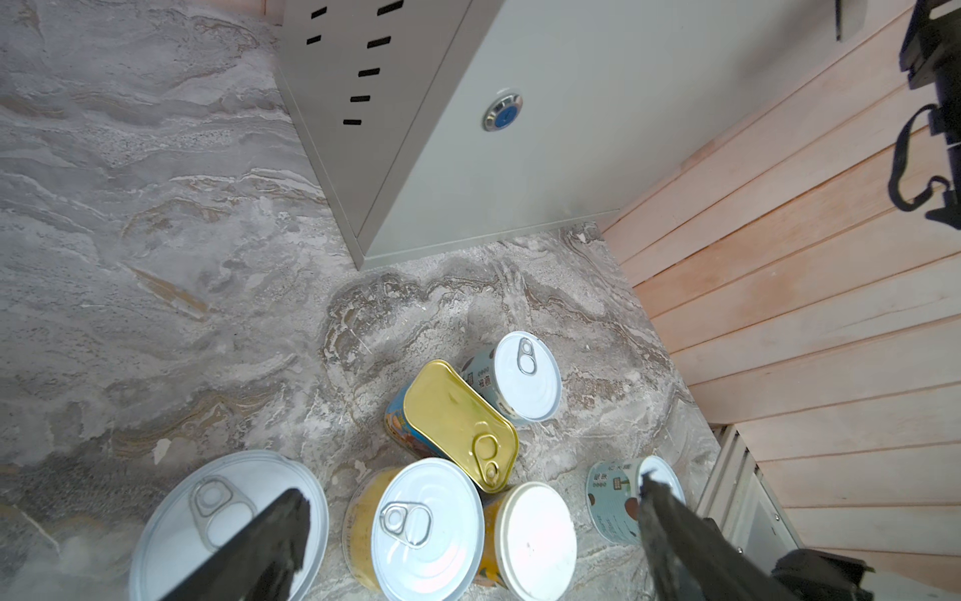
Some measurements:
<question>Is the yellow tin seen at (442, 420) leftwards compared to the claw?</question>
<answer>Yes.</answer>
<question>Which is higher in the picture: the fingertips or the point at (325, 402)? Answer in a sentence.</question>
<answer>In the picture, the point at (325, 402) appears higher than the fingertips.</answer>
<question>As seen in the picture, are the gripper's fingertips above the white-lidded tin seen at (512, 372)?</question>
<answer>No.</answer>
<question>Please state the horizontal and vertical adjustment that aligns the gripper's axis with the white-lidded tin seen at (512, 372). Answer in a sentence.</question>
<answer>The gripper should go 3.8 cm to the right and 8.5 cm down.</answer>
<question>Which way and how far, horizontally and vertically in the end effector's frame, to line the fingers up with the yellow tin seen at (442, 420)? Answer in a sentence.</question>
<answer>Move the gripper 1.8 cm to the left and 9.1 cm down.</answer>
